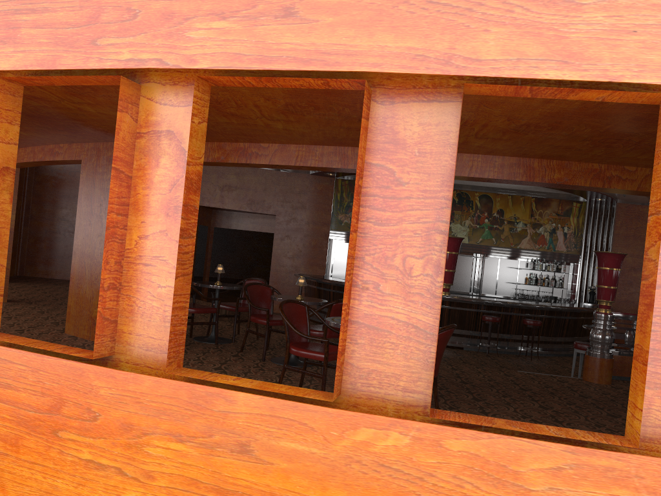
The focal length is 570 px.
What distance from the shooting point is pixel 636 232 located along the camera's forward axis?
13802 millimetres

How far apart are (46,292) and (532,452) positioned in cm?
1017

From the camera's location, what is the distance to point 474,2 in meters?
2.39

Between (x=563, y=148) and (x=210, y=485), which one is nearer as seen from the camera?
(x=210, y=485)

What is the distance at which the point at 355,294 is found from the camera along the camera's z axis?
2.69 m

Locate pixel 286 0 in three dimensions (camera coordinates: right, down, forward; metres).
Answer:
(-0.20, -1.15, 2.58)

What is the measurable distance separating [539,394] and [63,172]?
37.8 ft

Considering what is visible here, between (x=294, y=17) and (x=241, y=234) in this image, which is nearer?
(x=294, y=17)

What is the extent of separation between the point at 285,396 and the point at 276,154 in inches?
126

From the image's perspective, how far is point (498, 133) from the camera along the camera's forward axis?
413 centimetres

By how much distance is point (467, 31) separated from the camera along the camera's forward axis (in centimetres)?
239

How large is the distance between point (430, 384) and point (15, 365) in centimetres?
214

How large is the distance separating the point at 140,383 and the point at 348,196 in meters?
12.1

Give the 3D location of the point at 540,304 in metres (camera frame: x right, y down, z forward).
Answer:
(4.23, 0.98, 11.54)

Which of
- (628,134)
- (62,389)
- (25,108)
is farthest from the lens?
(25,108)

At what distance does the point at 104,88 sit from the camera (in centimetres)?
399

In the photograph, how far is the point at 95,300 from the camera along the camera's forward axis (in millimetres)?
6453

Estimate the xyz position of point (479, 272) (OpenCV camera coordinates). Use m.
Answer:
(3.75, 0.41, 14.36)

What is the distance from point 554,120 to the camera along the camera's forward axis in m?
3.63

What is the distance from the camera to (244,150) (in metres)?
5.61

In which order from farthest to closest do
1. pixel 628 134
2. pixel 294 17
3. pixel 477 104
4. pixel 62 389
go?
pixel 628 134 > pixel 477 104 > pixel 62 389 > pixel 294 17

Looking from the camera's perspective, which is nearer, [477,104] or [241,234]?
[477,104]

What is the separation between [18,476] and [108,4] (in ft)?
8.03
